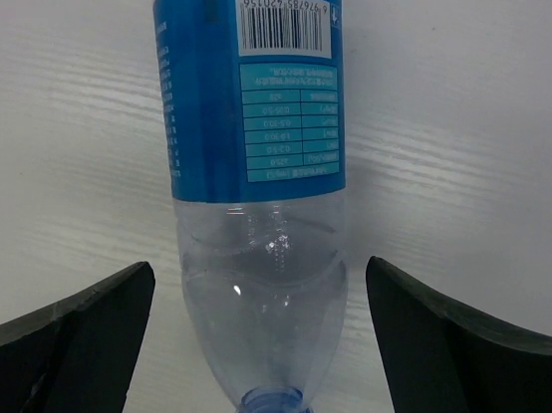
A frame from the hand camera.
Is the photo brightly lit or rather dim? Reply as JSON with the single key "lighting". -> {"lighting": "dim"}
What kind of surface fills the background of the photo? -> It is a pale, whitish-grey flat surface with faint grain-like streaks.
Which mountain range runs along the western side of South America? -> The Andes
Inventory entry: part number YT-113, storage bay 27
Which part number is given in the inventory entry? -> The part number is YT-113.
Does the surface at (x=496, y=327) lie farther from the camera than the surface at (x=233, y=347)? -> No
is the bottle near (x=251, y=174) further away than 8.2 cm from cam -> Yes
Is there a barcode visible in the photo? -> Yes, a barcode is visible near the top of the photo.
